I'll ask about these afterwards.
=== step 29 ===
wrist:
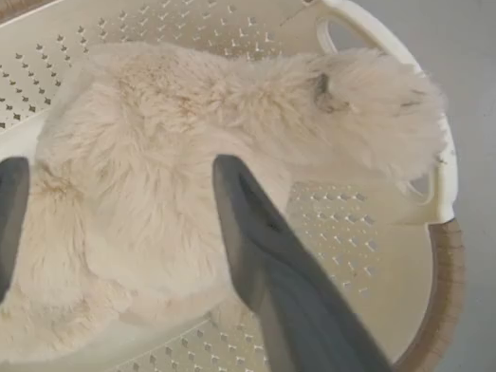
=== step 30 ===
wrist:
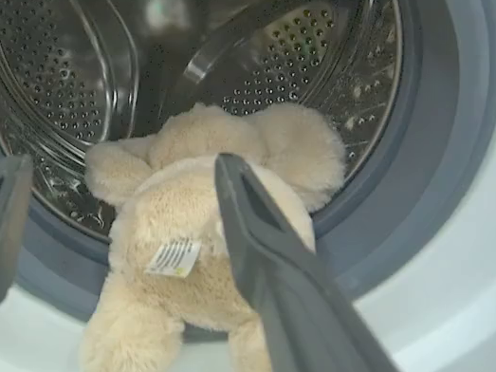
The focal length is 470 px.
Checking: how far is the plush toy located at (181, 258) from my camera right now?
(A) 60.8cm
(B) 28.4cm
(B)
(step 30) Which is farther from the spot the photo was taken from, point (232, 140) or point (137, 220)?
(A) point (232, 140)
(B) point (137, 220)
(A)
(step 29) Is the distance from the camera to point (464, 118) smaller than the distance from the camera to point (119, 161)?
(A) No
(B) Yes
(A)
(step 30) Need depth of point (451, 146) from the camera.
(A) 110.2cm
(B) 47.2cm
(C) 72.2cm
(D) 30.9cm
(D)
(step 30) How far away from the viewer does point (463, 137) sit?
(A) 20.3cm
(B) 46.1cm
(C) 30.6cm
(C)
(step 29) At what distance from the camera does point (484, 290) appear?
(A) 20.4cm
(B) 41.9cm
(B)
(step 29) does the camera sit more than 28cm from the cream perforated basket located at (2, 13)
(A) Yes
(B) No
(B)
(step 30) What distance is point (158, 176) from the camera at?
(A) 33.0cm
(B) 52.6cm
(A)
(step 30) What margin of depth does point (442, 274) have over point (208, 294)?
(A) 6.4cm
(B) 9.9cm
(A)
